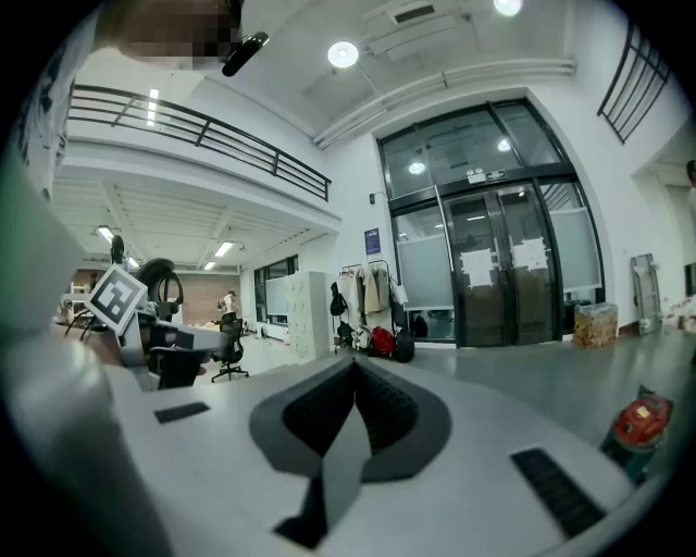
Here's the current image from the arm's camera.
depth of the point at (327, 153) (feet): 12.5
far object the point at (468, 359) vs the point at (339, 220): point at (339, 220)
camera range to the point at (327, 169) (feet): 12.4
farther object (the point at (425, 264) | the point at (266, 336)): point at (266, 336)
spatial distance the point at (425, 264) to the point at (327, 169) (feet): 11.1
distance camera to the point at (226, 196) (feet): 5.5
